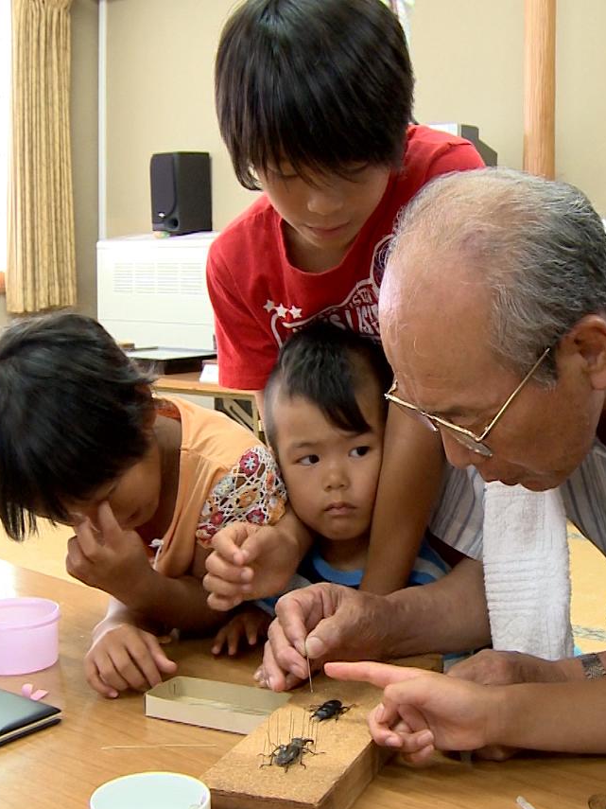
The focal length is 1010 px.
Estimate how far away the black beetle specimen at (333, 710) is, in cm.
100.1
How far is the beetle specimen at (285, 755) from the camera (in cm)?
90.1
